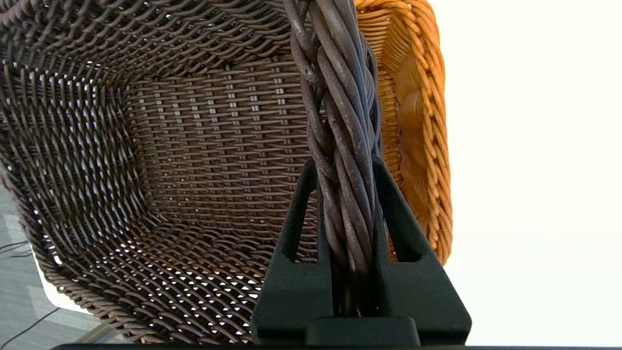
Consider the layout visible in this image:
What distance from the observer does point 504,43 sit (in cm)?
25.3

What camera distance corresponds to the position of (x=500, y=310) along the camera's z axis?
293 millimetres

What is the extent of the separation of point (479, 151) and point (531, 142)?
0.043m

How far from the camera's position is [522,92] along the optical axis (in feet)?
0.844

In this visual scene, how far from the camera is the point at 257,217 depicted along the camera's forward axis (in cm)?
28.4

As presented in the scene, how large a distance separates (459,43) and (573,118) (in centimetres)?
11.4

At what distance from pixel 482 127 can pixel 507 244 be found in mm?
113

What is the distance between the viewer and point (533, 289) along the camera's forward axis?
0.282 metres

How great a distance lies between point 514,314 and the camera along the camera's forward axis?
291 mm

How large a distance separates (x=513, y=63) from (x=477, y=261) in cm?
18.2

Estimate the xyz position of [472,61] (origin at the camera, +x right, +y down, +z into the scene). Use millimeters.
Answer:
(166, -108, 261)

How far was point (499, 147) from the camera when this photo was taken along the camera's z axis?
271 mm

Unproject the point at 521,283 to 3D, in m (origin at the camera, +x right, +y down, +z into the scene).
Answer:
(0.229, 0.094, 0.285)

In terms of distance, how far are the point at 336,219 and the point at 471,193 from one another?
0.245m

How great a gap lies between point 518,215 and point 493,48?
151 millimetres

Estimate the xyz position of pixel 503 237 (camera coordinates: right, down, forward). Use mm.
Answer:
(208, 49, 283)

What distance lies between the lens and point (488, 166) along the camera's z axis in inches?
10.85

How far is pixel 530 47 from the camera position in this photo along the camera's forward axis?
24.8 cm
